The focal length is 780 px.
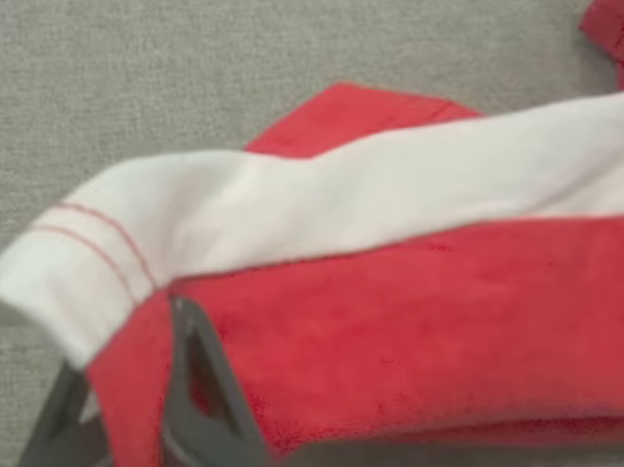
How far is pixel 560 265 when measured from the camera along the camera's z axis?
0.490 feet

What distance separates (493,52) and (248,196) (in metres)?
0.106

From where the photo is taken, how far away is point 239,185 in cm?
13.9

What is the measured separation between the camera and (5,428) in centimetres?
12.1

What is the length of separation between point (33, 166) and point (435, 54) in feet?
0.358

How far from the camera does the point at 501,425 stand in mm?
137

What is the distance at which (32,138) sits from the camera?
0.554ft

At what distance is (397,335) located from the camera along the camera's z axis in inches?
5.15

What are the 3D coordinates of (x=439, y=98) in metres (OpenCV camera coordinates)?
(0.029, -0.032, 0.201)

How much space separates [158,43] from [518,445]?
0.129 m

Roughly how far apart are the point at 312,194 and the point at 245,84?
61mm

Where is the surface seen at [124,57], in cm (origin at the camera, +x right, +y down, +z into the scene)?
(-4.7, -4.5, 19.5)

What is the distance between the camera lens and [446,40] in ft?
0.727

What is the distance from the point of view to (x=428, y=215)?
150mm

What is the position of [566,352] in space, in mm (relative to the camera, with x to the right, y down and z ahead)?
(40, 20, 139)

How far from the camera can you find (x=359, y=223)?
0.475 ft
